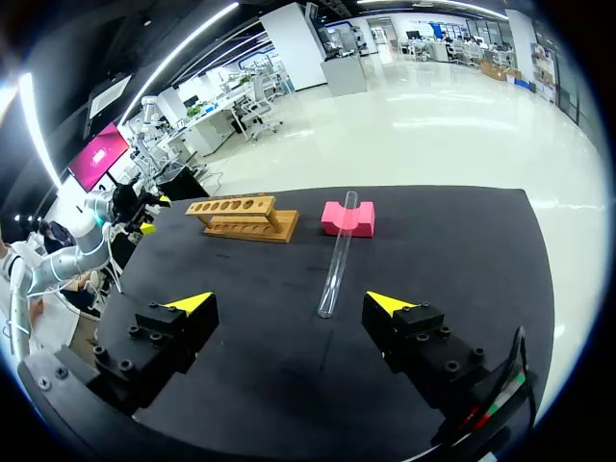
The camera's distance to the spot at x=291, y=200 comes out to 0.436 m.
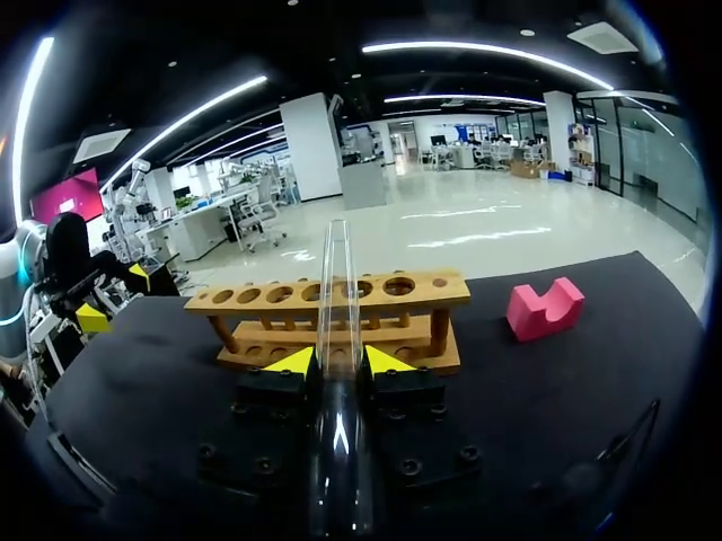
The camera's distance to the spot at x=166, y=286 comes out to 1.532 m.
